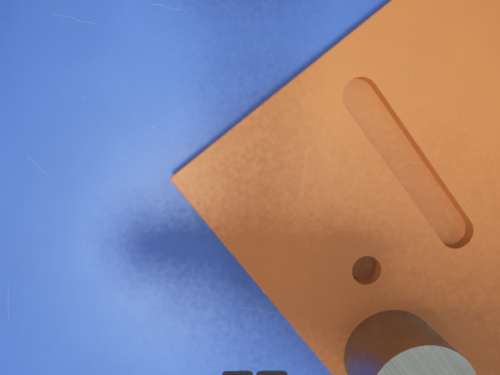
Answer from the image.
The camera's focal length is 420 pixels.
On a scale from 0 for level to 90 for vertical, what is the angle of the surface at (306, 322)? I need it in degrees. 0
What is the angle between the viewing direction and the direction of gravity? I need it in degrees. 7
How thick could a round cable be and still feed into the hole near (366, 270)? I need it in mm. 14
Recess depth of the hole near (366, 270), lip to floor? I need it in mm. 10
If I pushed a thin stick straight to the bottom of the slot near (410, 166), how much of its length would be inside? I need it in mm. 6
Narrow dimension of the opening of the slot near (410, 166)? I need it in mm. 16
